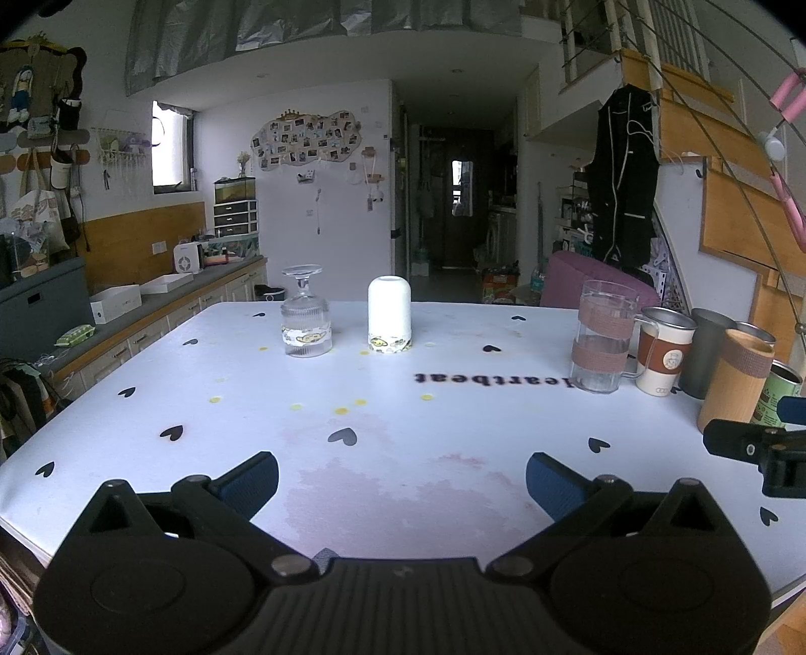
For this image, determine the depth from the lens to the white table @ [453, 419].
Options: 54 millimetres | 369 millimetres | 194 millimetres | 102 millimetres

369 millimetres

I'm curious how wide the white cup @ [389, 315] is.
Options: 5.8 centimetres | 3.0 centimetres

5.8 centimetres

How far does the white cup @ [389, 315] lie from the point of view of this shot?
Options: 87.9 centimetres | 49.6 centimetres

49.6 centimetres

